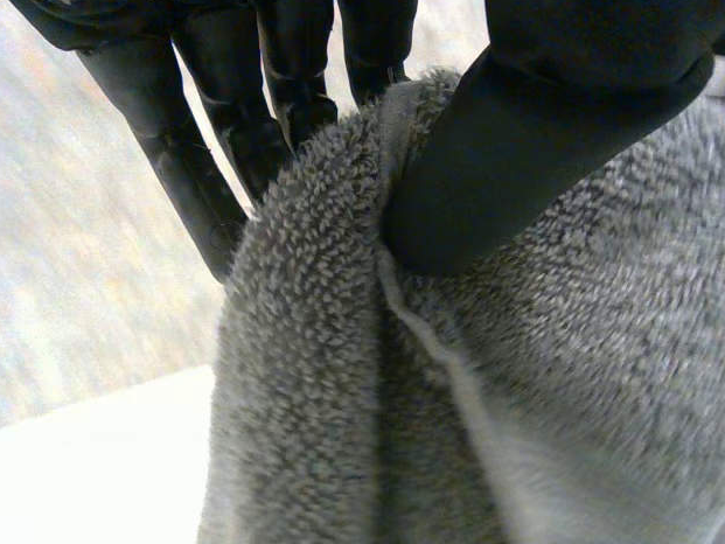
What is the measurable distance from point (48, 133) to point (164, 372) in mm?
353

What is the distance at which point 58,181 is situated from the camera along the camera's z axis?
1.925 feet

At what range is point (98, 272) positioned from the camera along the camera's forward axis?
62.1 centimetres

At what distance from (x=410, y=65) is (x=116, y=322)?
0.557 meters

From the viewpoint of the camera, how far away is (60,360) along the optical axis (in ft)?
2.074

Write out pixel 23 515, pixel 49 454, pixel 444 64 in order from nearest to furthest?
pixel 23 515
pixel 49 454
pixel 444 64

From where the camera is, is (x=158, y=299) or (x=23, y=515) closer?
(x=23, y=515)

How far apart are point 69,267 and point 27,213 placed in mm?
84

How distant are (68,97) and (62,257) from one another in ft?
0.673

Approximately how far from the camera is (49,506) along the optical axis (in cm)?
45.7

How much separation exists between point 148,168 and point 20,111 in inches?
6.18

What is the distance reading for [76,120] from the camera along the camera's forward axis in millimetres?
577

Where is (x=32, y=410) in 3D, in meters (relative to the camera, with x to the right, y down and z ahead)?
(-0.466, 0.195, 0.637)

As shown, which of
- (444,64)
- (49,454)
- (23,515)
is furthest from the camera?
(444,64)

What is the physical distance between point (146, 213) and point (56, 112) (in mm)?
158

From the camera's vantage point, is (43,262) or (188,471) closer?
(188,471)

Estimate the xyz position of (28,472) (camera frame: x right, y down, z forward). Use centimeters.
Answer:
(-38.9, 23.4, 52.6)

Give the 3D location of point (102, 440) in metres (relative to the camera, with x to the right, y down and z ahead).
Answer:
(-0.322, 0.209, 0.560)

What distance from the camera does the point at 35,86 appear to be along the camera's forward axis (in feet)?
1.837

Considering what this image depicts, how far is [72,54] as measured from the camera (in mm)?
562

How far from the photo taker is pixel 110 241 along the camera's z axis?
0.616 m

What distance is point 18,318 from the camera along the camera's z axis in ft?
1.994

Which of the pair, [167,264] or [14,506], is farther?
[167,264]
